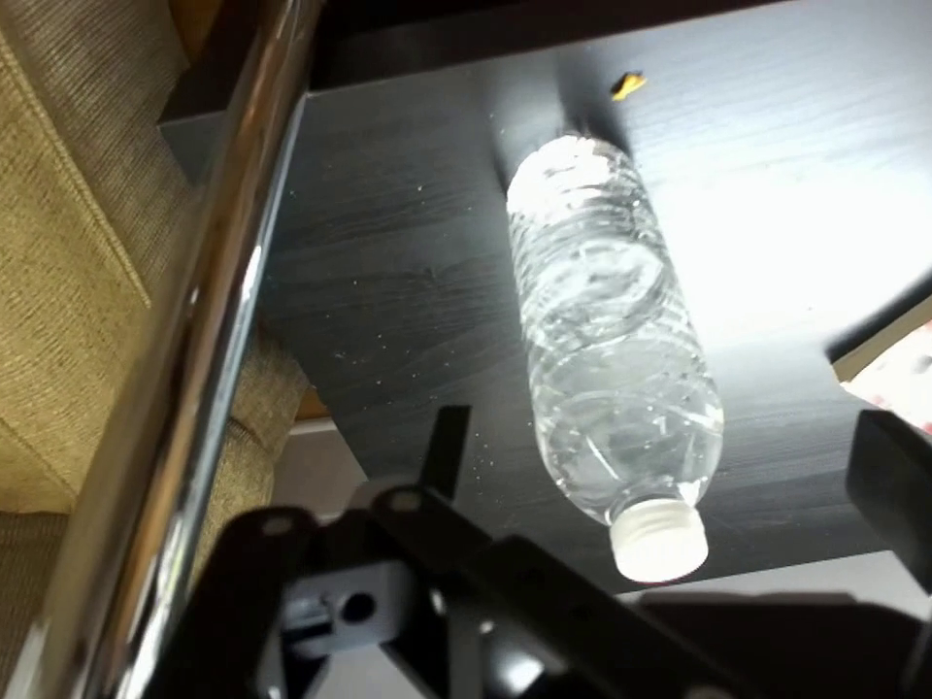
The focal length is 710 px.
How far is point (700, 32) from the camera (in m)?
0.29
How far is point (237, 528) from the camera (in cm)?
10.6
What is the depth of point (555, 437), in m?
0.23
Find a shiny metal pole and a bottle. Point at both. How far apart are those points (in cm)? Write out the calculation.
Shiny metal pole: pixel (100, 629), depth ≈ 13.0 cm
Bottle: pixel (622, 389), depth ≈ 22.6 cm
Gap in the image plane ≈ 11.5 cm
Depth gap = 22.6 − 13.0 = 9.6 cm
Total distance = √(gap in the image plane² + depth gap²) = √(11.5² + 9.6²) = 15.0 cm
